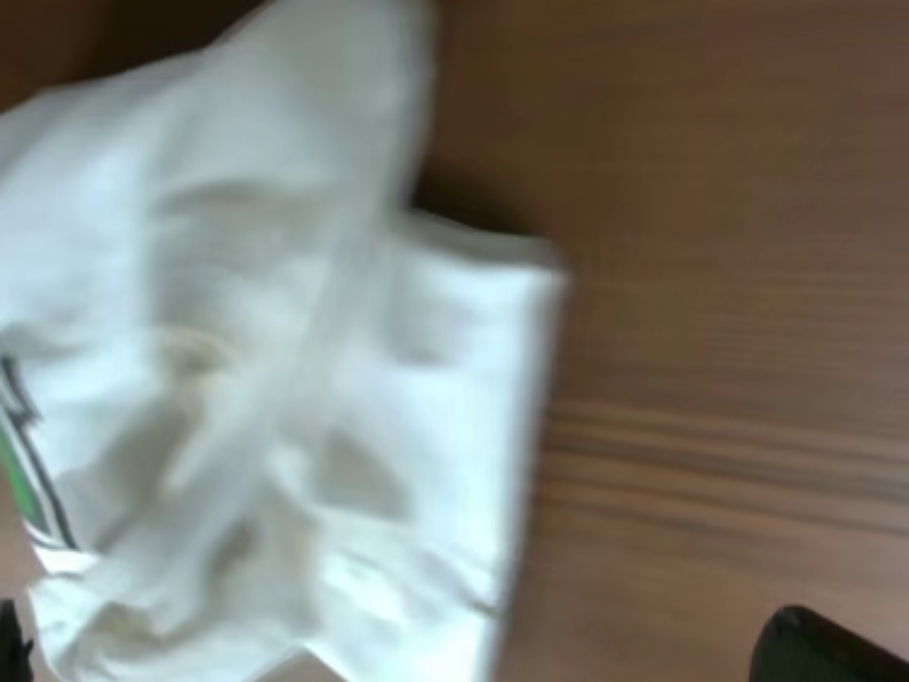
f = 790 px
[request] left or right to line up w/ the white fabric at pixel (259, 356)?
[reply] Easy: left.
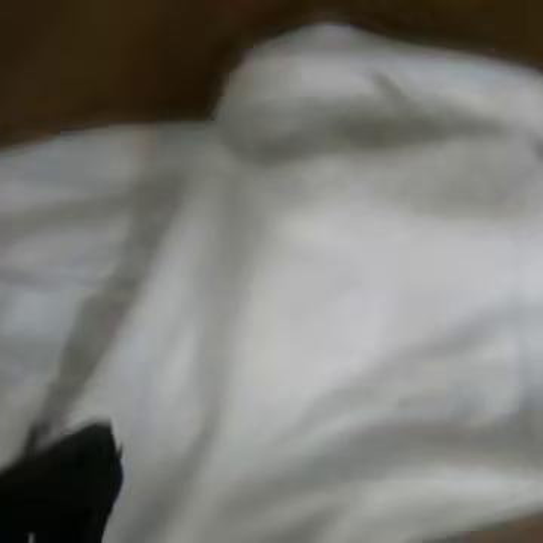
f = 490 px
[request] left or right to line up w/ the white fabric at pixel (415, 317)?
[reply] Easy: right.
